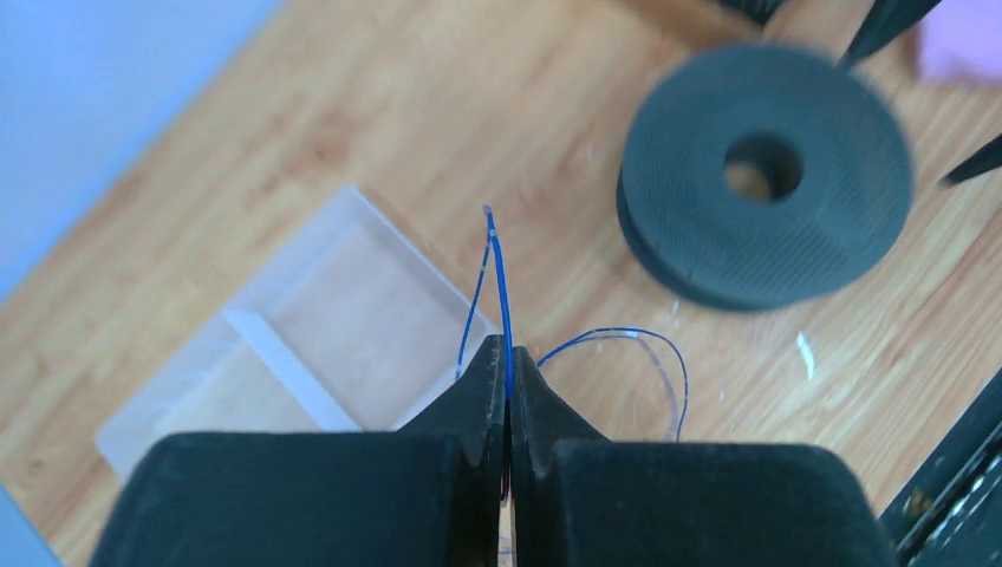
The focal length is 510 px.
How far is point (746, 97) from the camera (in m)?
0.368
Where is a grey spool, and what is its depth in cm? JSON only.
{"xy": [760, 105], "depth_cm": 36.6}
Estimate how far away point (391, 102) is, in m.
0.476
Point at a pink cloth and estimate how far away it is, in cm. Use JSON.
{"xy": [951, 58], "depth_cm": 40.3}
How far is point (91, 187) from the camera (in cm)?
49.4
